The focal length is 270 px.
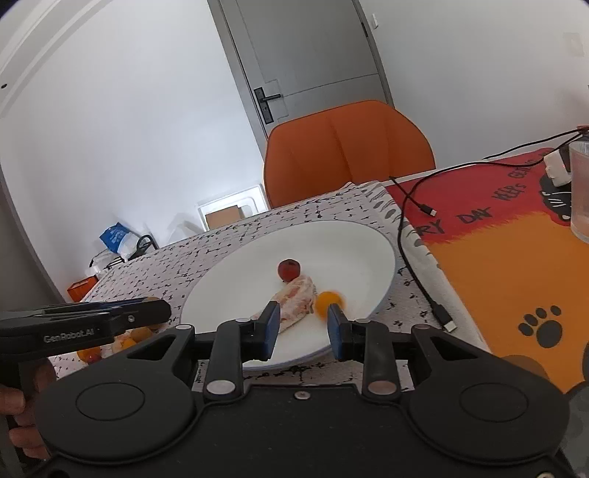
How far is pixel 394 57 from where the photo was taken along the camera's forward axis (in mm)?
1200

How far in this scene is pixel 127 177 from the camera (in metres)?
1.692

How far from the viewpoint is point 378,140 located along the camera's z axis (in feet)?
2.421

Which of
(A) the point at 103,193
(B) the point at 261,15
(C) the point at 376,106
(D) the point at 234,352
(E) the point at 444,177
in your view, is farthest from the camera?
(A) the point at 103,193

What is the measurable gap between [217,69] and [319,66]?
63.2 centimetres

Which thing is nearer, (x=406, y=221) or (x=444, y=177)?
(x=406, y=221)

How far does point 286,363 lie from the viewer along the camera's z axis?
0.163m

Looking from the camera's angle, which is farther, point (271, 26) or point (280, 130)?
point (271, 26)

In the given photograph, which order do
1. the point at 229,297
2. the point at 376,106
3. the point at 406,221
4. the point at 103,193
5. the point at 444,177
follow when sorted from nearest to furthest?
the point at 229,297
the point at 406,221
the point at 444,177
the point at 376,106
the point at 103,193

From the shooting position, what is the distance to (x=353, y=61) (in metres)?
1.405

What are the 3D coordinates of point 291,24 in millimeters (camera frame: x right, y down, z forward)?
(-70, -1334, 1287)

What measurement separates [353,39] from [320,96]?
17.85 inches

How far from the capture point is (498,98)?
1.959ft

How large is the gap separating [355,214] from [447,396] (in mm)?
363

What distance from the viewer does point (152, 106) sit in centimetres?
148.1

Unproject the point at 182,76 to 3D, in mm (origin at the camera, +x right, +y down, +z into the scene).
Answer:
(-770, -1072, 1405)

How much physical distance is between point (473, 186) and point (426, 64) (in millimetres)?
919

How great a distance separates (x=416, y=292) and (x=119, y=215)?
2232 millimetres

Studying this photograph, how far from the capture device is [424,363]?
6.7 cm

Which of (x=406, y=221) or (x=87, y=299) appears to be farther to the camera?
(x=87, y=299)

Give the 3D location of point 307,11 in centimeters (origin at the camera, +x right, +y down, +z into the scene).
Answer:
(3.2, -142.7, 124.4)

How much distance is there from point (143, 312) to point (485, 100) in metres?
1.020

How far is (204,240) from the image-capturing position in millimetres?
521
